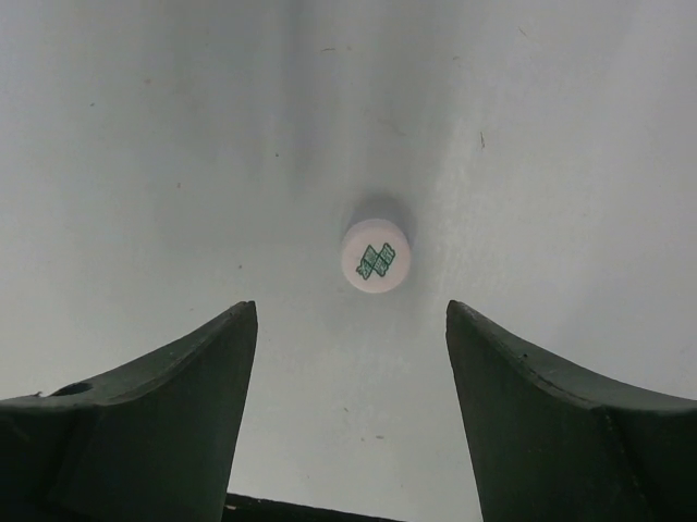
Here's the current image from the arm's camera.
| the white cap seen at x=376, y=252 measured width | 2.8cm |
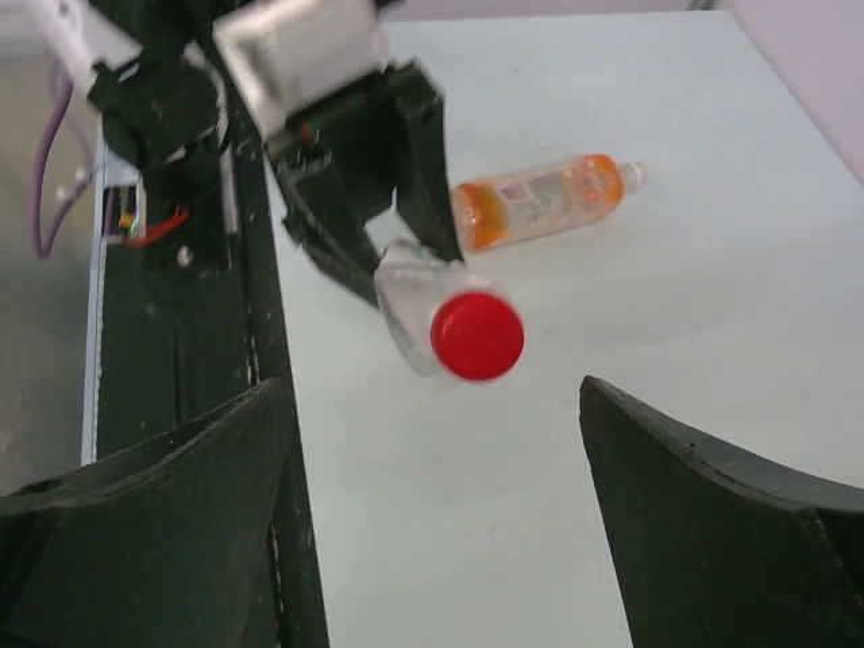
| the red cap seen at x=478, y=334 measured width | 3.1cm |
